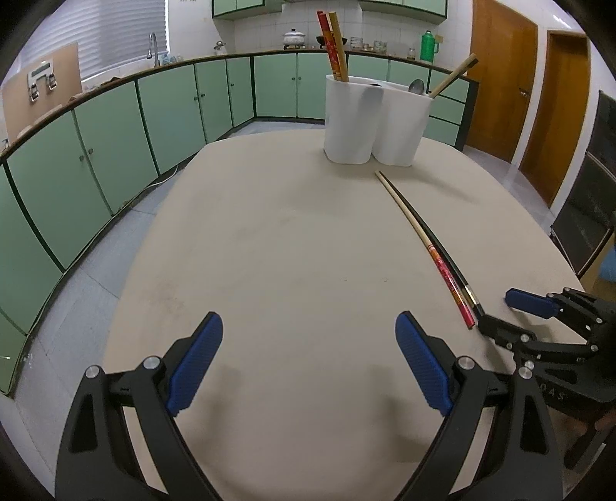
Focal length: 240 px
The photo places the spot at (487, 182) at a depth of 328 mm.
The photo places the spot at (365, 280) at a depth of 185 mm.
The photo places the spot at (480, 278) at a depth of 183 mm.
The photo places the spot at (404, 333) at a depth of 101 mm.
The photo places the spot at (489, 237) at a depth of 224 mm.
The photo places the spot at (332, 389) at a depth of 126 mm.
